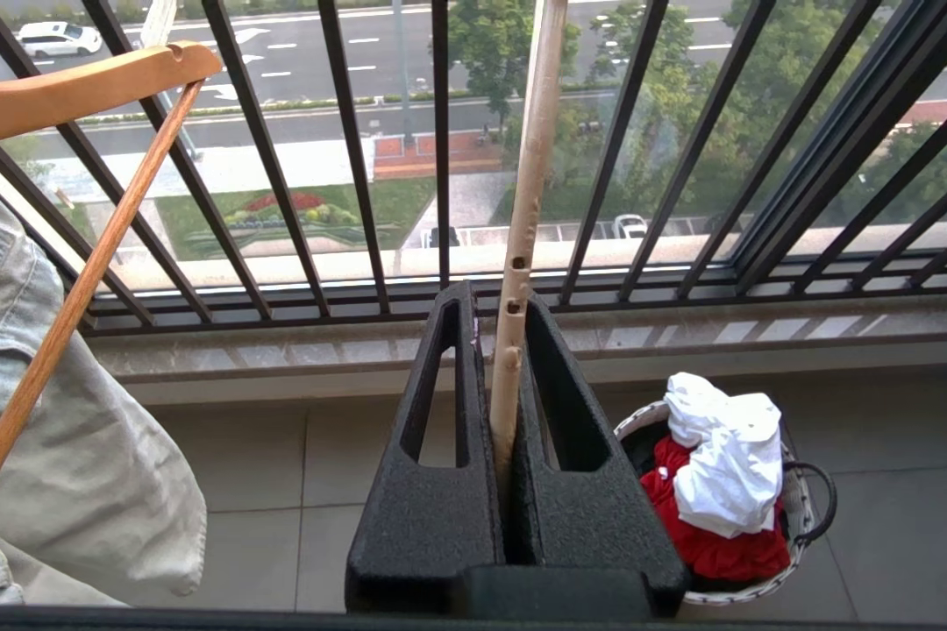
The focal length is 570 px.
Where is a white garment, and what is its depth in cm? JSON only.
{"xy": [729, 478], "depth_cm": 96.5}
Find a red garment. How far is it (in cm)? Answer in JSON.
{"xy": [748, 557], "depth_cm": 98.8}
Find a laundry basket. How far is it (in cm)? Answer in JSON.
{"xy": [807, 528], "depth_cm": 102.1}
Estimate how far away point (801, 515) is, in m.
1.04
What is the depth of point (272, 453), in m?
1.47
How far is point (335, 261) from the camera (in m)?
1.16
